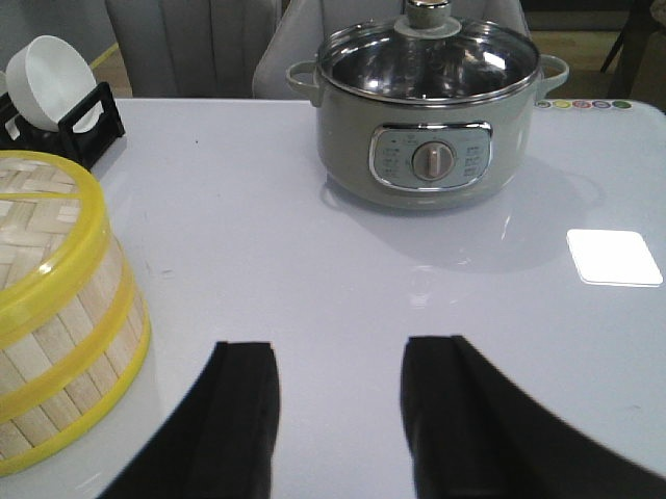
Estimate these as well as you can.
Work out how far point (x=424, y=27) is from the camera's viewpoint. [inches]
21.0 inches.
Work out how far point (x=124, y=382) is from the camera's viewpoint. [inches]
16.2 inches.
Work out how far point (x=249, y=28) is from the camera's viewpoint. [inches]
52.1 inches.
